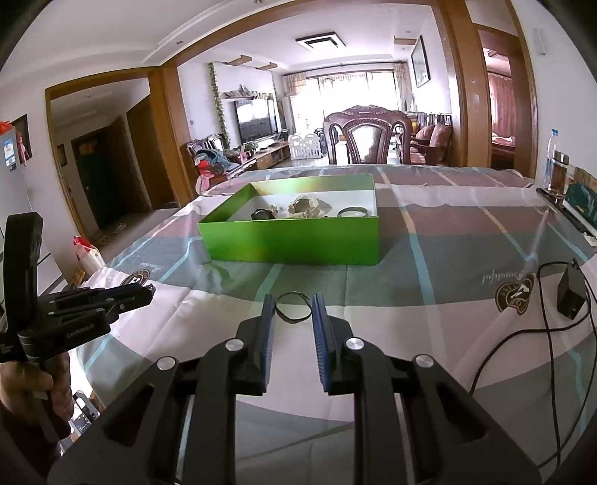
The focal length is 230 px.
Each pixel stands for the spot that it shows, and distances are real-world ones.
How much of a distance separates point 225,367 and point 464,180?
743 mm

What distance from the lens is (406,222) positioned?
0.385m

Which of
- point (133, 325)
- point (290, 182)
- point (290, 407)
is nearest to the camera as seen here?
point (290, 407)

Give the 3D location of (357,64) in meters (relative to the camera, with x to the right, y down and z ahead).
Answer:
(1.541, -4.435, 4.278)

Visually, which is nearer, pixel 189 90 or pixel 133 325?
pixel 133 325

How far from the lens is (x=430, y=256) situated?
0.295m

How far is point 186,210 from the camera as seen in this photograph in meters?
0.662

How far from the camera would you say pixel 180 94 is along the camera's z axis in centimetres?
261.8

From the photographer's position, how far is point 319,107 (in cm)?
514.5

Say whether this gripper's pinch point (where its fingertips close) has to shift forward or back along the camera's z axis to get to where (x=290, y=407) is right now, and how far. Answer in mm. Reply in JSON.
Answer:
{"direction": "forward", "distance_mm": 30}

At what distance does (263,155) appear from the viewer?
4.094 metres

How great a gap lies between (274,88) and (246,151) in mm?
2694

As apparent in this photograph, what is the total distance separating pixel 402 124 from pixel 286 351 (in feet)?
3.591

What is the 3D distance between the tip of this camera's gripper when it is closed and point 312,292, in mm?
155

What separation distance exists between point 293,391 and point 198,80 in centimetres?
430.1

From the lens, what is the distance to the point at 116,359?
20.7 cm

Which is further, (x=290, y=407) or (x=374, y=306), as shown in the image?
(x=374, y=306)

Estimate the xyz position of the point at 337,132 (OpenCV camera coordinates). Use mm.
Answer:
(211, -556, 1052)

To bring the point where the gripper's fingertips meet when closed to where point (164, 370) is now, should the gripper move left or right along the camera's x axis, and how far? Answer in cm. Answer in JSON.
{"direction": "left", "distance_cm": 4.4}

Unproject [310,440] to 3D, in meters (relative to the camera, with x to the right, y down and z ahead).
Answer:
(0.012, 0.154, 0.130)

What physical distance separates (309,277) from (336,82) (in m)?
6.073

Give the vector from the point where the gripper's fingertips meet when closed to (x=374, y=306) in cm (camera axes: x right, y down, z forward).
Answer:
(8.8, 3.5, 11.4)

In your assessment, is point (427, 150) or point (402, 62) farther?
point (402, 62)

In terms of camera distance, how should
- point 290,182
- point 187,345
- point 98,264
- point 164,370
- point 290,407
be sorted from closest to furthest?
point 164,370, point 290,407, point 187,345, point 290,182, point 98,264

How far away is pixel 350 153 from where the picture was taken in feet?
3.511

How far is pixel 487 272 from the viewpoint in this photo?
23.5 cm

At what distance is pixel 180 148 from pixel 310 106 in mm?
3771
